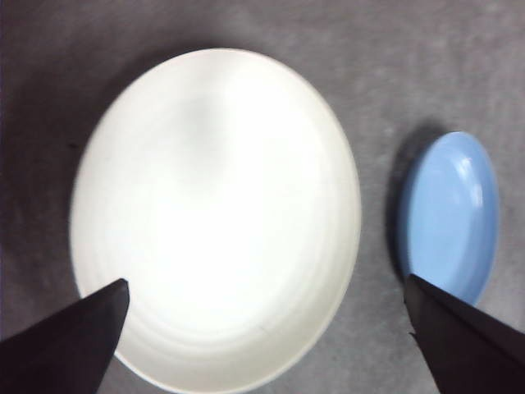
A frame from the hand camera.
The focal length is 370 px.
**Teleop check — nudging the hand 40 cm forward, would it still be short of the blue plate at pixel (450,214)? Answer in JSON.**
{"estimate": false}

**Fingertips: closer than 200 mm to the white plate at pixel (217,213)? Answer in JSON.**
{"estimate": true}

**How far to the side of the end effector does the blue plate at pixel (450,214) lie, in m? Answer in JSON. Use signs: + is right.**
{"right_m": 0.204}

